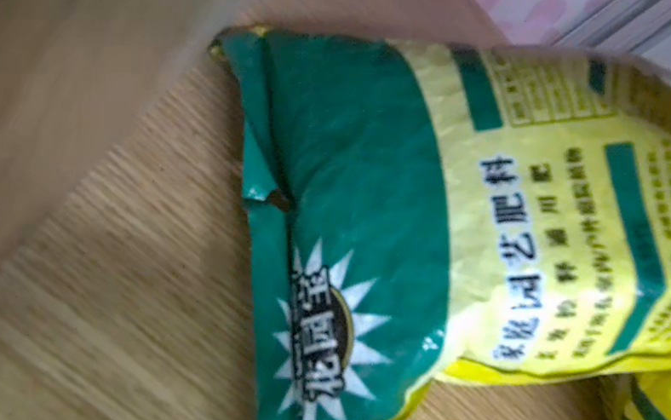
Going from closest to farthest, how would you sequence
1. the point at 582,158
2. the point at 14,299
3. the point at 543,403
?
the point at 14,299 → the point at 582,158 → the point at 543,403

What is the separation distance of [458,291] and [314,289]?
0.093 feet

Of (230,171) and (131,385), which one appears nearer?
(131,385)

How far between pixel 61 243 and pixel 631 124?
0.119m

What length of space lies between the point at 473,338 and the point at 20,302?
84 mm

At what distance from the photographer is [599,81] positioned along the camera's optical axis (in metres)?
0.133

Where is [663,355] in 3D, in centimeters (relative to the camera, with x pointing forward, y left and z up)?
(13.0, -7.4, -3.1)

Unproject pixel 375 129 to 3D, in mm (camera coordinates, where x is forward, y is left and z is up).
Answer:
(125, -8, 15)

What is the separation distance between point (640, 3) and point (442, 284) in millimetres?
391

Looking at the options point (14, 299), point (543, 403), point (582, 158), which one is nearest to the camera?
point (14, 299)

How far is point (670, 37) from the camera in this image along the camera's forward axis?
1.393 ft

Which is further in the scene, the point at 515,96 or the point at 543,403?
the point at 543,403

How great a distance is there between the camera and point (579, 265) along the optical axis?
0.110 m

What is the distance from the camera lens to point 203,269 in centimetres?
12.5

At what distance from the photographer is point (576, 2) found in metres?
0.431

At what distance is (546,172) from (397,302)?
40 mm

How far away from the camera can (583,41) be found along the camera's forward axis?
0.443 metres

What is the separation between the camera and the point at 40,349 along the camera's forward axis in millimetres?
98

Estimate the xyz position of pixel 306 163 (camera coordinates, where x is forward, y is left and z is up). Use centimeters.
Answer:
(12.5, 0.7, 0.9)

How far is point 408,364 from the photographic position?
4.23 inches

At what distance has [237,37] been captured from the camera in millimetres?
148
